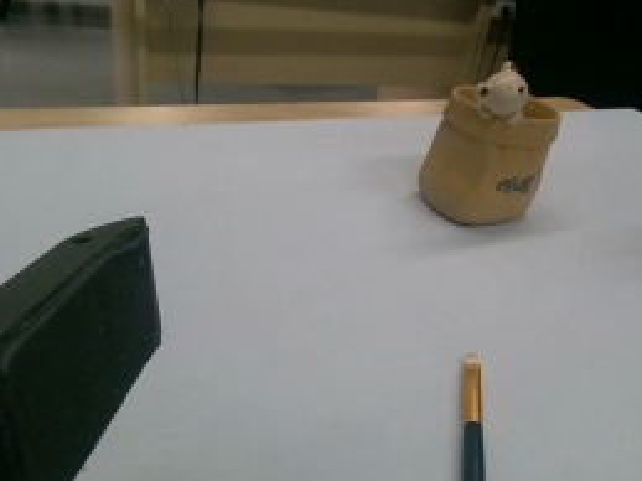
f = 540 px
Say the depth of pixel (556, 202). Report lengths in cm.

~41.3 cm

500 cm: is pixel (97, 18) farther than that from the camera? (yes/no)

no

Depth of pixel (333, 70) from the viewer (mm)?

~1785 mm

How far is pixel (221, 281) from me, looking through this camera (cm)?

~28.0 cm

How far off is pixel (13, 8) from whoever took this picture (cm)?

~350.5 cm

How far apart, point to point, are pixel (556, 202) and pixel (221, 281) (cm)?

~27.7 cm

